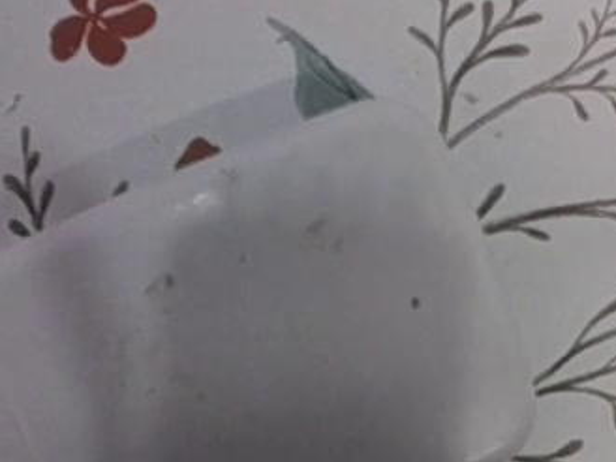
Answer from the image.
The depth of the spot at (x=15, y=130) is 3.6 inches.
Between the spot at (x=391, y=395) and the spot at (x=511, y=218), the more distant from the lens is the spot at (x=511, y=218).
The spot at (x=183, y=442) lies at roughly 2.9 inches from the camera.
Of the pair the spot at (x=160, y=72) and the spot at (x=147, y=455), the one farther out is the spot at (x=160, y=72).
Looking through the camera, the spot at (x=414, y=139) is about 3.2 inches away.
distance from the spot at (x=160, y=72) to the spot at (x=147, y=455) is roughly 2.2 inches
The distance from the spot at (x=511, y=218) to the spot at (x=183, y=442) is 2.4 inches.
The segment joining the spot at (x=414, y=139) and the spot at (x=15, y=130) has a length of 2.4 inches.
